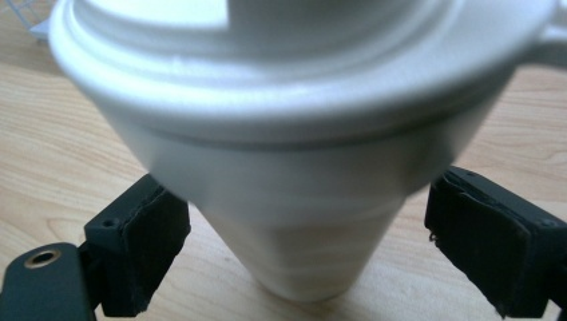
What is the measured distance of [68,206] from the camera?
202 mm

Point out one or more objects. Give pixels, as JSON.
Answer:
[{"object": "cup", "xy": [294, 201]}]

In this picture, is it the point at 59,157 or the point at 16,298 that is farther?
the point at 59,157

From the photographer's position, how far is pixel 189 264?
0.17 m

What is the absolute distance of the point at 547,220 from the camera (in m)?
0.06

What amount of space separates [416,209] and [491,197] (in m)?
0.11

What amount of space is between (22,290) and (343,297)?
0.431ft

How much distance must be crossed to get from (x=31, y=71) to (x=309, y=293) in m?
0.39

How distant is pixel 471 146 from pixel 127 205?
209mm

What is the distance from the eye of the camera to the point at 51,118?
0.877ft

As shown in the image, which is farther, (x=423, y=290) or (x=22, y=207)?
(x=22, y=207)

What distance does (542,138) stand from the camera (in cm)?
19.4

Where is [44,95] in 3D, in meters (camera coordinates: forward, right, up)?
(0.291, -0.240, 0.065)

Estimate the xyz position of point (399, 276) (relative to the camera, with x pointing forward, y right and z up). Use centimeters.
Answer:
(15.0, 6.0, -6.0)

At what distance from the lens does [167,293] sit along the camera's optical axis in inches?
6.20

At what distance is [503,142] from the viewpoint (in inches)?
7.68

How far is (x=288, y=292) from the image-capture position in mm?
129

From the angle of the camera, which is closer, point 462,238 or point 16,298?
point 16,298
